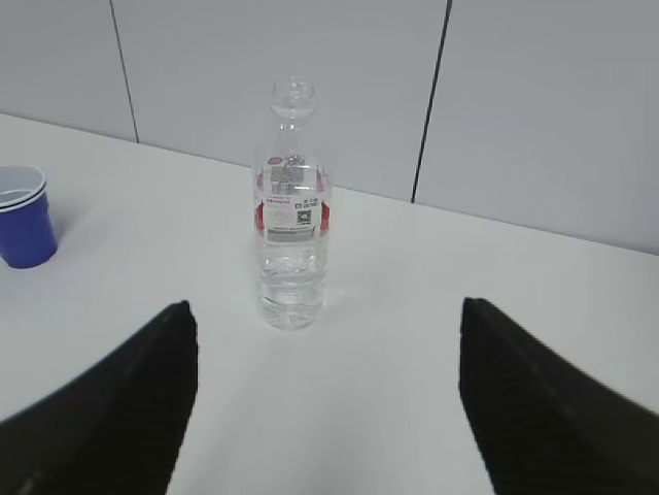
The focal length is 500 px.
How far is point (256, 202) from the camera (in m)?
0.38
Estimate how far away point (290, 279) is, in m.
0.42
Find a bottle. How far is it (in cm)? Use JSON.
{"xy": [292, 232], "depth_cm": 38.7}
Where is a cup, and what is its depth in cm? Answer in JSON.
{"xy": [22, 217], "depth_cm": 48.4}
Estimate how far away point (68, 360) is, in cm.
43.2
